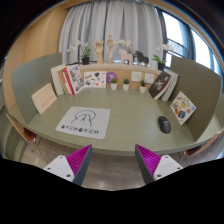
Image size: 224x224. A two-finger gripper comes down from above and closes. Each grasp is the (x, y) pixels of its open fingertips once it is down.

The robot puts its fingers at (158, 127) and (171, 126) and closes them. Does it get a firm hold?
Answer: Yes

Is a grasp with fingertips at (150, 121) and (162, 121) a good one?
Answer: No

